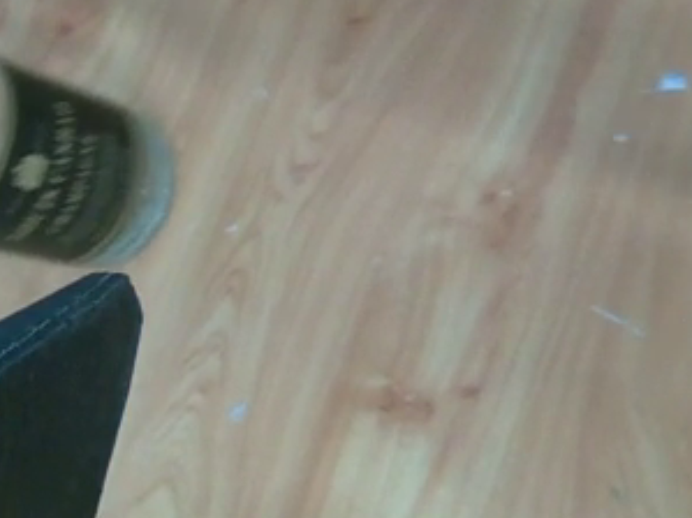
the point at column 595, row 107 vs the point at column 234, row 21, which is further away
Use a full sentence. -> In this photo, of the point at column 595, row 107 and the point at column 234, row 21, the more distant one is the point at column 234, row 21.
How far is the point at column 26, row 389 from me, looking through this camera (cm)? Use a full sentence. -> The distance between the lens and the point at column 26, row 389 is 11.7 centimetres.
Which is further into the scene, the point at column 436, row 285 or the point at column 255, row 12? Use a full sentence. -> Between the point at column 436, row 285 and the point at column 255, row 12, the object deeper in the scene is the point at column 255, row 12.
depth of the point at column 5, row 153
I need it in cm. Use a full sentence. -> Seen from the camera, the point at column 5, row 153 lies at a depth of 39.7 centimetres.
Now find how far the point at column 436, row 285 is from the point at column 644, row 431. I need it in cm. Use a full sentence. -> Taking depth into account, the point at column 644, row 431 and the point at column 436, row 285 are 10.2 centimetres apart.
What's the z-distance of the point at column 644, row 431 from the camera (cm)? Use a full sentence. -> The point at column 644, row 431 lies at roughly 36.3 centimetres from the camera.
